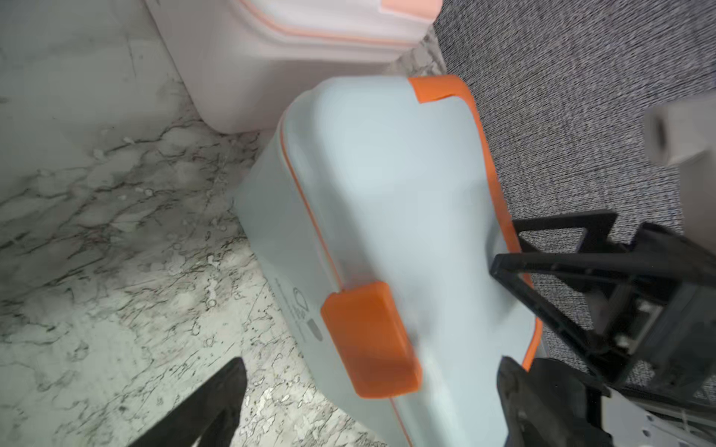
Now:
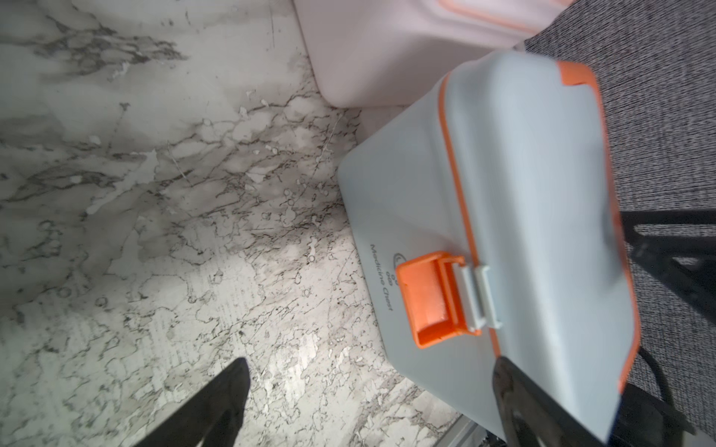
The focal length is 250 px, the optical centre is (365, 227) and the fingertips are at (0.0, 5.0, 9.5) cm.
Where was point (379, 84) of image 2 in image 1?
[261, 107]
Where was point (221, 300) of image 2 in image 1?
[89, 377]
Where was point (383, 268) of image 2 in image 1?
[289, 301]
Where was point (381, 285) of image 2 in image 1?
[293, 318]
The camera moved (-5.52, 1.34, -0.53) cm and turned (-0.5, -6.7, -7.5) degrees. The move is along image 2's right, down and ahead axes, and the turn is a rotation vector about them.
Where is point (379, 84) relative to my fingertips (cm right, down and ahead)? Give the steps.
Same point in image 1: (261, 107)
Lens distortion: small
With the camera's turn undone = (261, 107) rotated by (0.5, 6.7, 7.5) degrees = (309, 98)
Disparity in x = 309 - 379 = -70 px
Pixels from centre = 309 - 365 = -56 px
Depth = (focal length × move right - pixels from centre × move ahead) / disparity = (250 × (-5.52) - (-56) × (-0.53)) / (-70) = (-1380 - 29.68) / (-70) = -1409.68 / (-70) = 20.1 cm
Right of the camera ≈ 1.1 cm
Down from the camera ≈ -10.8 cm
From the fingertips = (right, down, depth) - fingertips = (1.1, -10.8, 20.1) - (0.0, 5.0, 9.5) = (1.1, -15.8, 10.6) cm
If I closed now, would that point be between the fingertips? no
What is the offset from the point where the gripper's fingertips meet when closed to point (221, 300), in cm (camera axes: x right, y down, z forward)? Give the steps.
Same point in image 1: (89, 377)
Lens distortion: small
With the camera's turn undone = (89, 377) rotated by (0.5, 6.7, 7.5) degrees = (133, 326)
Disparity in x = 133 - 221 = -88 px
Pixels from centre = 133 - 365 = -232 px
Depth = (focal length × move right - pixels from centre × move ahead) / disparity = (250 × (-5.52) - (-232) × (-0.53)) / (-88) = (-1380 - 122.96) / (-88) = -1502.96 / (-88) = 17.1 cm
Right of the camera ≈ -9.9 cm
Down from the camera ≈ 4.6 cm
From the fingertips = (right, down, depth) - fingertips = (-9.9, 4.6, 17.1) - (0.0, 5.0, 9.5) = (-9.9, -0.4, 7.6) cm
If I closed now, would that point be between the fingertips? no
